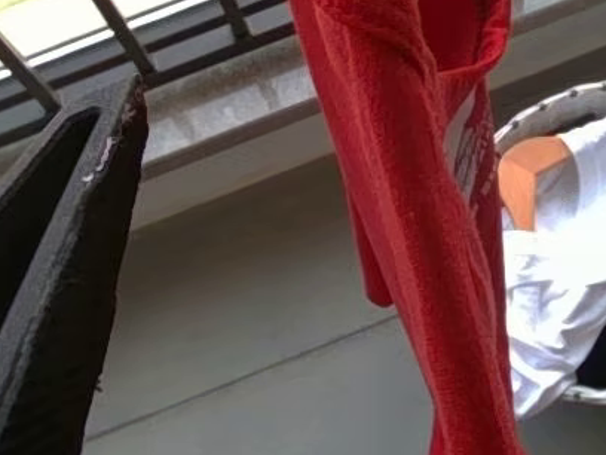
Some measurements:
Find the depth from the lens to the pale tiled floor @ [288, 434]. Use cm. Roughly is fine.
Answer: 142 centimetres or so.
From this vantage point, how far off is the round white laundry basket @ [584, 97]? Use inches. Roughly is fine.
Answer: Around 45 inches.
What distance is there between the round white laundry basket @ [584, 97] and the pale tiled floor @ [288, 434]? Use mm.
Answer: Close to 640 millimetres.
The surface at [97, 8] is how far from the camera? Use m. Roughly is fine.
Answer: Somewhere near 1.16 metres.
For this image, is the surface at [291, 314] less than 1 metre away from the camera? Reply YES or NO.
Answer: NO
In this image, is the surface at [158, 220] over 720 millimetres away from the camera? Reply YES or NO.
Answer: YES
